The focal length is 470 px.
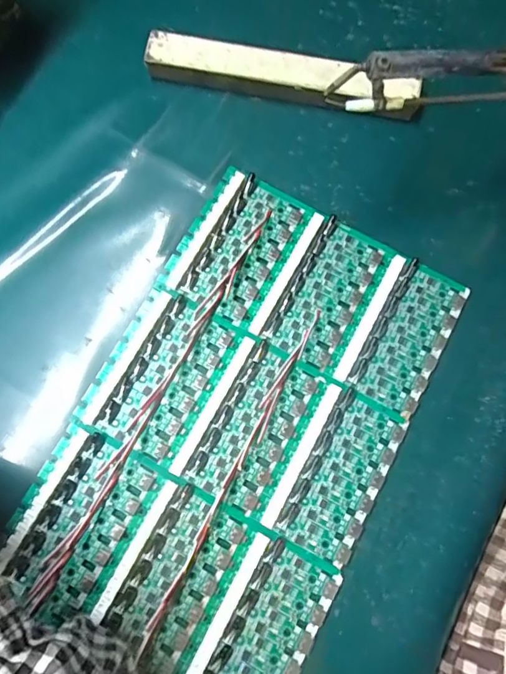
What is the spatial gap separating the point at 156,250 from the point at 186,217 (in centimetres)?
3.1

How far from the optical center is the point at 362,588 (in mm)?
284

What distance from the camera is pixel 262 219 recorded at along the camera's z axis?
1.086 ft

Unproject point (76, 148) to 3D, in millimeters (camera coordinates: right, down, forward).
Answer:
(-129, -137, 344)

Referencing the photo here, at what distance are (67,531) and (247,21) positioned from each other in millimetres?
420

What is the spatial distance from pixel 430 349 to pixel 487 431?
6.3cm

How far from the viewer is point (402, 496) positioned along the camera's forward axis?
29.7 centimetres

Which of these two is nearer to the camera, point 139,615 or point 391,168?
point 139,615

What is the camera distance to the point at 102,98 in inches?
14.01

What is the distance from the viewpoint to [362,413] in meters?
0.305

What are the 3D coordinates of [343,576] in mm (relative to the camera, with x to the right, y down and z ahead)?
(54, 144, 283)

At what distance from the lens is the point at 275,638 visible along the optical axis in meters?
0.273

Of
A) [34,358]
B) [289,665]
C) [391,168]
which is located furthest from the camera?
[391,168]

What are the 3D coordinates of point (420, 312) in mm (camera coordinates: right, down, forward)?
(114, -17, 322)

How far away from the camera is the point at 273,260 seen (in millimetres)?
326

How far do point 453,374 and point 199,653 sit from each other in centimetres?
23.0

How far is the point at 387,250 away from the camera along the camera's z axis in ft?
1.083

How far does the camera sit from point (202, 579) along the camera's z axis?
0.279 metres

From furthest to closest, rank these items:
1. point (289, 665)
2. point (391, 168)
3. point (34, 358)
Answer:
point (391, 168)
point (34, 358)
point (289, 665)

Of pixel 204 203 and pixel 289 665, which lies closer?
pixel 289 665

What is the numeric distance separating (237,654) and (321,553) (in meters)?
0.073

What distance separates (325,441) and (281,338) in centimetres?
7.2

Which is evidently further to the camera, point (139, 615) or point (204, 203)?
point (204, 203)
